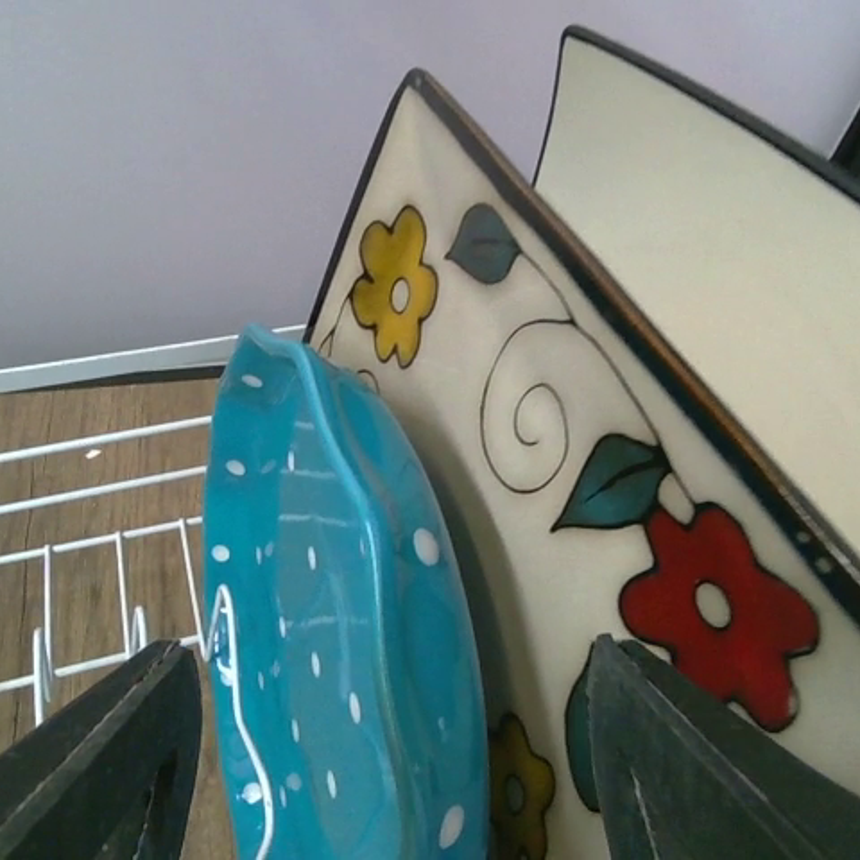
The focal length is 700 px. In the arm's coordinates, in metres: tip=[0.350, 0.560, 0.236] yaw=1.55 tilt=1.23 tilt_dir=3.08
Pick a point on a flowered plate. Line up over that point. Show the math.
Flowered plate: pixel (611, 502)
Going straight down, the gripper lands: below the image
Gap right in the image ≈ 0.042 m
Gap up in the image ≈ 0.042 m
Image right, in the arm's axes = (cos(yaw), sin(yaw)) = (cos(1.55), sin(1.55)) = (0.021, 1.000)
Image up, in the arm's axes = (-sin(yaw), cos(yaw)) = (-1.000, 0.021)
Move = gap right * image right + gap up * image up = 0.042 * (0.021, 1.000) + 0.042 * (-1.000, 0.021) = (-0.041, 0.043) m
New position = tip + move = (0.350, 0.560) + (-0.041, 0.043) = (0.309, 0.603) m
Length of the move = sqrt((-0.041)^2 + 0.043^2) = 0.059 m
Lined up before the move (within 0.02 m)? 0.059 >= 0.02, so no
